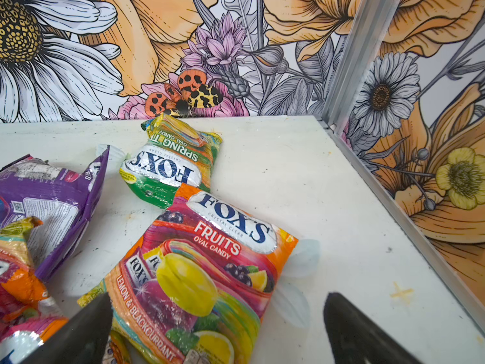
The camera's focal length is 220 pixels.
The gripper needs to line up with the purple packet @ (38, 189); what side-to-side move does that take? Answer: 17 centimeters to the left, roughly.
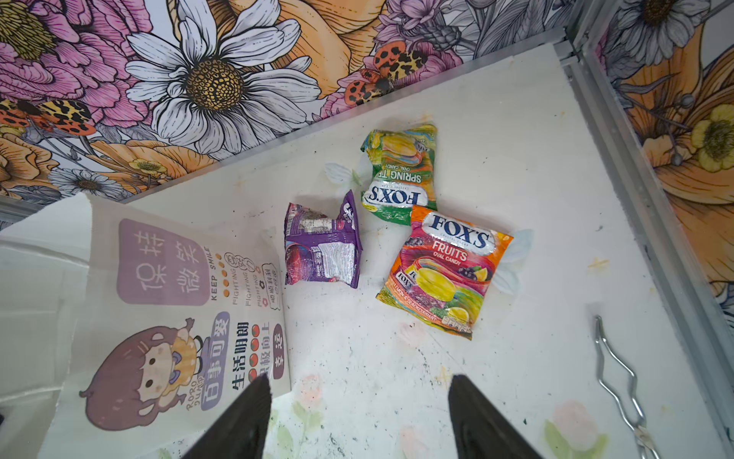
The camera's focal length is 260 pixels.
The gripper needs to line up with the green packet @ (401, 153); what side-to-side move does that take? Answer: 6 centimeters to the right, roughly.
